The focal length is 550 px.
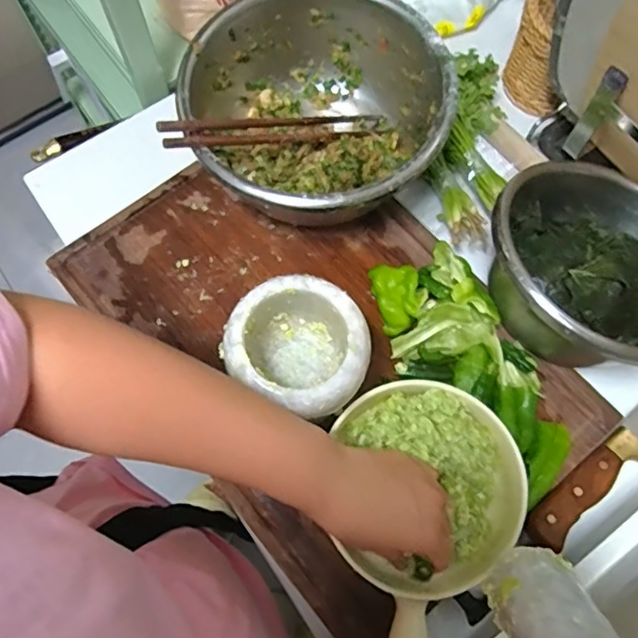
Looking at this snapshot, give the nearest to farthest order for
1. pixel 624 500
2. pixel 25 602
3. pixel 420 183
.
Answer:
1. pixel 25 602
2. pixel 624 500
3. pixel 420 183

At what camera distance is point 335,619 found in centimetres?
41.7

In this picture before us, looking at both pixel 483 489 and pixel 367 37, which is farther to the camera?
pixel 367 37

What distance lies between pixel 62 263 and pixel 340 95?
1.099 feet

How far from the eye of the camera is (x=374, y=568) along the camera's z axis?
0.389m

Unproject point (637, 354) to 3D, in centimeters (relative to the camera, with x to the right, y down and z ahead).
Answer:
(24.1, 2.7, 42.0)

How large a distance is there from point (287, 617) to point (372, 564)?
849mm

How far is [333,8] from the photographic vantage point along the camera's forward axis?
0.537 meters

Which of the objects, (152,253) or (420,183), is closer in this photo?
(152,253)

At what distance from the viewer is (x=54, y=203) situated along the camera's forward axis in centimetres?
63.2

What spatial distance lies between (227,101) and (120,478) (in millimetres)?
390

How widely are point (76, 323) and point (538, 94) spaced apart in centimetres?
53.8

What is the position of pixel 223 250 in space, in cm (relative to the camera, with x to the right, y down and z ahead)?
(-9.2, -6.6, 53.5)

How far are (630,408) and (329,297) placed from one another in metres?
0.313

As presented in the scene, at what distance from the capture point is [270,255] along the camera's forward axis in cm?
53.2

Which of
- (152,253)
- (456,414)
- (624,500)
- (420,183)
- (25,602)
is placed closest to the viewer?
(25,602)

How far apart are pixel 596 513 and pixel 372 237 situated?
0.314 meters

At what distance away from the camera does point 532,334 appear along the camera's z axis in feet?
1.545

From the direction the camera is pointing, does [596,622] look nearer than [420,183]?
Yes

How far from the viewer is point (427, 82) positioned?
0.519 m

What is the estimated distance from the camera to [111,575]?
24.4 centimetres

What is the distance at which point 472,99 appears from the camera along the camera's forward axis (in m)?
0.595

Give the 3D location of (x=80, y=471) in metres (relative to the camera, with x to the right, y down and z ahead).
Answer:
(-0.200, 0.128, 0.452)
